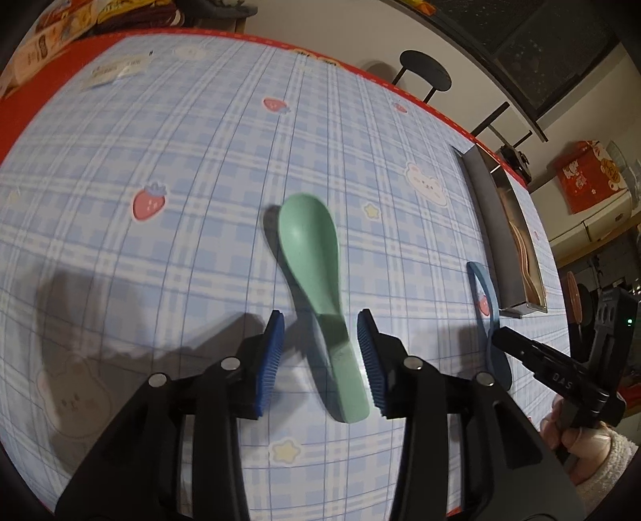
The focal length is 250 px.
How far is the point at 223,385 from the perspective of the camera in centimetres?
6.4

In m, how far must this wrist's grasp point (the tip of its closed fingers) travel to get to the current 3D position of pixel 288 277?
0.039

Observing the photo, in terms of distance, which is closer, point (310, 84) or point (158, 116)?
point (158, 116)

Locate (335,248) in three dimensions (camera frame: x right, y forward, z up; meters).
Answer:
(0.010, 0.165, 0.006)

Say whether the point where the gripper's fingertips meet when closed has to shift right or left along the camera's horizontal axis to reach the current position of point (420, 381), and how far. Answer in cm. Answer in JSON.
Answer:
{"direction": "right", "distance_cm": 3.2}

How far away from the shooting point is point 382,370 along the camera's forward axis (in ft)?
0.250

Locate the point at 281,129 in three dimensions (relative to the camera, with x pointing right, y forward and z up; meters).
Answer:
(-0.036, 0.205, 0.118)

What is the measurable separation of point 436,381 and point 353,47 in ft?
4.031

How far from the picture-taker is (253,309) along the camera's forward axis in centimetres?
13.9

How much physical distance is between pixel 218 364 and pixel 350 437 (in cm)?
11.0

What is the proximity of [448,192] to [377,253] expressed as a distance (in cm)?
16.9

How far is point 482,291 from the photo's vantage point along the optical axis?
235 mm

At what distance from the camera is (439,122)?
0.391 m

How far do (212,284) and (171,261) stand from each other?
0.097 feet

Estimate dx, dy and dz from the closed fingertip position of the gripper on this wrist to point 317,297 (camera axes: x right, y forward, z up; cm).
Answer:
(-0.2, 2.1, 1.0)

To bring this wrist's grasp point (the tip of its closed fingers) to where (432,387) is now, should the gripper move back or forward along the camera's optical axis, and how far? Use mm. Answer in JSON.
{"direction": "back", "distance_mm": 68}

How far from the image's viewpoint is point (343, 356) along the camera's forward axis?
138 millimetres

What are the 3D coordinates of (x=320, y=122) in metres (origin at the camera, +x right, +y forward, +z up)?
(0.000, 0.232, 0.141)

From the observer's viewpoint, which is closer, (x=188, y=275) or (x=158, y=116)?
(x=188, y=275)

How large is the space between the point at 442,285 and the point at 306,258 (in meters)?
0.135

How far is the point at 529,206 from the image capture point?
482mm

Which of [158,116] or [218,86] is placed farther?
[218,86]

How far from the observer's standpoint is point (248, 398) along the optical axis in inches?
2.55

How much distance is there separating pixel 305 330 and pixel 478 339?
0.185 meters

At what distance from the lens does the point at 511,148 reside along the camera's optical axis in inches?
39.15

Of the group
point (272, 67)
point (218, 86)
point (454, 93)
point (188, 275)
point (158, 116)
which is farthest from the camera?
point (454, 93)

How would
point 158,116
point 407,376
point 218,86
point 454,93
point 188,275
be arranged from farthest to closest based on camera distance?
point 454,93 > point 218,86 > point 158,116 > point 188,275 > point 407,376
